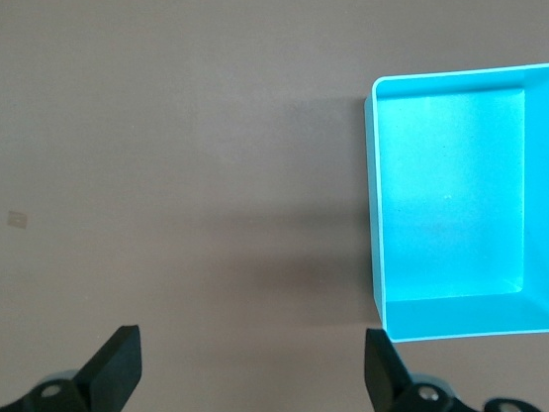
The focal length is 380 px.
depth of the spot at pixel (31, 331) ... 0.604m
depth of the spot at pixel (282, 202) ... 0.556m
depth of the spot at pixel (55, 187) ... 0.569m
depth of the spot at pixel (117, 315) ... 0.593m
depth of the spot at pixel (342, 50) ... 0.522m
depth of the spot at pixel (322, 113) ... 0.535m
